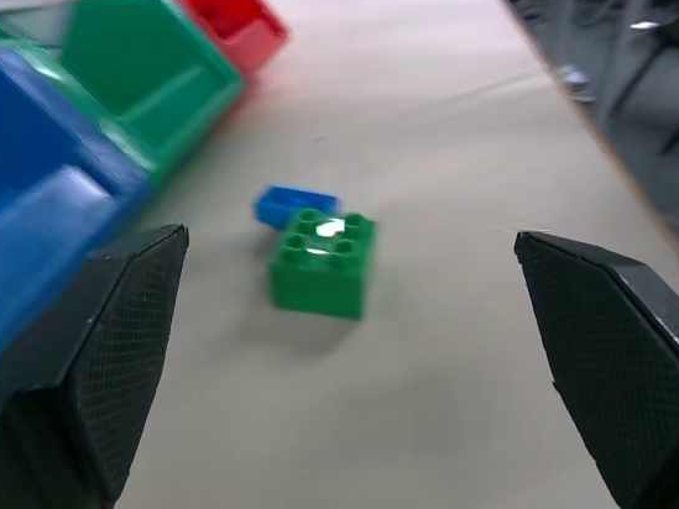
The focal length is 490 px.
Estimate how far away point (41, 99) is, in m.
0.175
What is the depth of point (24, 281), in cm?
13.3
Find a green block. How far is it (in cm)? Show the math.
Location: (323, 258)
Edge pixels: (274, 254), (371, 269)
Size in pixels = √((371 − 274)² + (269 − 254)²) = 98 px
True size ≈ 3.4 cm
Distance from the camera = focal length × true size / size in pixels = 490 × 3.4 / 98 = 17.0 cm
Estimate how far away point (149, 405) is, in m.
0.080
